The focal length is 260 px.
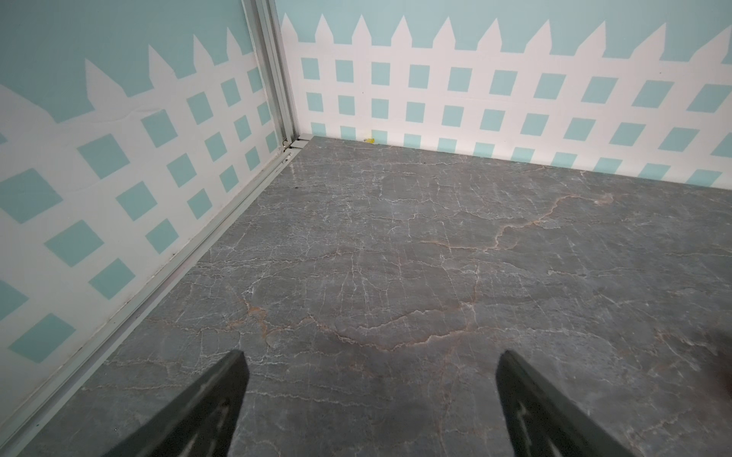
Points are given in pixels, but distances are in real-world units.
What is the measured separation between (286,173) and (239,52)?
17.7 cm

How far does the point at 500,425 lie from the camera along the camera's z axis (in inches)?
6.35

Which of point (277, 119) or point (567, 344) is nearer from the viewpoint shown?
point (567, 344)

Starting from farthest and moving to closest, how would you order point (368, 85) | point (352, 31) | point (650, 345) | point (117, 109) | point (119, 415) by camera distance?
point (368, 85) → point (352, 31) → point (117, 109) → point (650, 345) → point (119, 415)

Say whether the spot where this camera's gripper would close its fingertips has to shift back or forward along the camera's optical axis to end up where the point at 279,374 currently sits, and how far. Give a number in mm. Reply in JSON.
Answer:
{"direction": "forward", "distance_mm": 89}

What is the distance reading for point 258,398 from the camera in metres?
0.172

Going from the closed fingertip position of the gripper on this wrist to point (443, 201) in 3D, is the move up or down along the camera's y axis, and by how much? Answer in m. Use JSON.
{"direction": "up", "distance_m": 0.075}

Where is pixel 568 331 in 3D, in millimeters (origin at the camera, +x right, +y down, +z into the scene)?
(159, 82, 204)

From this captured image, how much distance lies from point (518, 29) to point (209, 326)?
1.516 ft

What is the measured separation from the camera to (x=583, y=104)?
35.5 centimetres

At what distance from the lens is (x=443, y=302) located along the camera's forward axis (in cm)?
22.3

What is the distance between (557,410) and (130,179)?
1.182ft

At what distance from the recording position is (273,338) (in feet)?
0.660

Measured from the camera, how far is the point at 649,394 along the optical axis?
17.3 cm

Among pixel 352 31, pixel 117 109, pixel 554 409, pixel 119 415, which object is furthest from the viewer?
pixel 352 31

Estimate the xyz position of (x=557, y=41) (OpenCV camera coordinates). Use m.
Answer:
(0.239, -0.214, 0.324)

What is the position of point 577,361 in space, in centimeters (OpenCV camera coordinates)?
(15.3, 9.6, 18.8)

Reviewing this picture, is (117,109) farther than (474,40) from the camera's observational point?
No

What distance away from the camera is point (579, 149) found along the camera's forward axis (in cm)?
39.0

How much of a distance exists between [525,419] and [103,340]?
0.348 metres

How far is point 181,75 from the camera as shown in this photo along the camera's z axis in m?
0.293

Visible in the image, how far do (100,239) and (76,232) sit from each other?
1.9 cm

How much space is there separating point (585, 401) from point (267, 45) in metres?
0.522

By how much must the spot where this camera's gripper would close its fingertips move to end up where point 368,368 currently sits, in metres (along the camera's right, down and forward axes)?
(0.001, 0.049, 0.092)

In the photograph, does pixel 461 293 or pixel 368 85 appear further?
pixel 368 85

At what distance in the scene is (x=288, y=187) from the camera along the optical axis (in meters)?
0.343

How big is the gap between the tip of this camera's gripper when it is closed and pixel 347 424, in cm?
9.8
